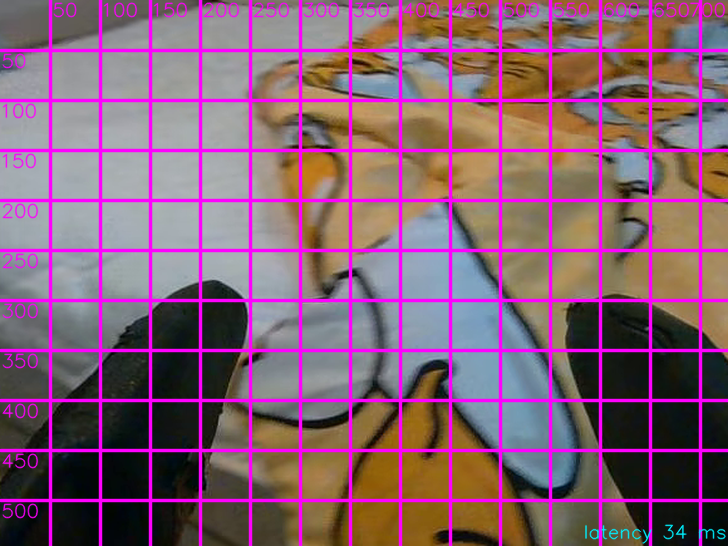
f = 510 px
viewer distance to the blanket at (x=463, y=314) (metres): 0.29
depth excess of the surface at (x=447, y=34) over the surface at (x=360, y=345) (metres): 0.68
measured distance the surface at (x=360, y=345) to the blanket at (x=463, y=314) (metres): 0.06
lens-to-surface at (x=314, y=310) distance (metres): 0.33
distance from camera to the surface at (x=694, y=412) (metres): 0.07
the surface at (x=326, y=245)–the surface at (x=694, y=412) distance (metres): 0.32
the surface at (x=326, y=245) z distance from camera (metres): 0.37
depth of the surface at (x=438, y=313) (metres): 0.30
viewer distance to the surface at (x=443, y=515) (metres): 0.25
